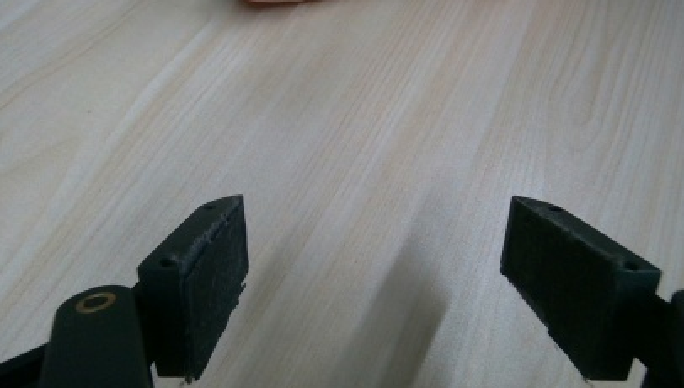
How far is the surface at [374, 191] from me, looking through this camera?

Approx. 13.3 centimeters

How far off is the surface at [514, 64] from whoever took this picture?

Approx. 16.4 centimeters

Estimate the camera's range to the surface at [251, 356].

Approx. 10.9 centimeters

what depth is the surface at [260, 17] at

Approx. 15.7 centimeters

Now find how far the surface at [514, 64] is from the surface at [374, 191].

Approx. 9.2 centimeters

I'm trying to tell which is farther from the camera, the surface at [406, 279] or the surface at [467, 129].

The surface at [467, 129]

